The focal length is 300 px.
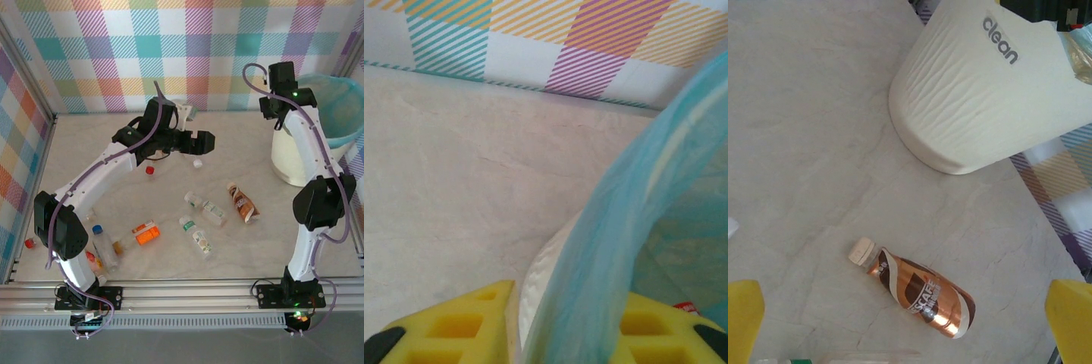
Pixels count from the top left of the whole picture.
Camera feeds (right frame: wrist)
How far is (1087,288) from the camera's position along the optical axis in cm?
8.3

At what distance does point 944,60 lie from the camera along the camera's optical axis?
1.138 feet

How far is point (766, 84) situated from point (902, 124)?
0.636ft

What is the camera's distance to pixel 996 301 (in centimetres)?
46.3

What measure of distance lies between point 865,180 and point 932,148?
109 mm

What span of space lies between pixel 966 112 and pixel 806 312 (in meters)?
0.290

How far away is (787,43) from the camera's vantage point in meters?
0.422

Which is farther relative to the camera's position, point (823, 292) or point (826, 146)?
point (826, 146)

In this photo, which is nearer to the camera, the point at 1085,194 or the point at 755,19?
the point at 755,19

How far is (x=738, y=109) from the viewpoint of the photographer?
1.148 ft

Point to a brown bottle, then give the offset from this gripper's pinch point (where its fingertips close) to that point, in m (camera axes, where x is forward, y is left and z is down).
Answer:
(917,292), offset (0.244, -0.011, 0.090)

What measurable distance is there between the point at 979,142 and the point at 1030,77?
0.368ft

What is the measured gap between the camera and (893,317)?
0.363 meters

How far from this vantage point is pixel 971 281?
0.450m

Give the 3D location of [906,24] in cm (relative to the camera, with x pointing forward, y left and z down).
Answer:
(59.1, 0.7, -31.4)

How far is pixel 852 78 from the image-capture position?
463 millimetres

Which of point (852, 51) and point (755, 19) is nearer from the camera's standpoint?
point (755, 19)

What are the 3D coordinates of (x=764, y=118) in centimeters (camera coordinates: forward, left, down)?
(36.5, 18.1, -8.0)
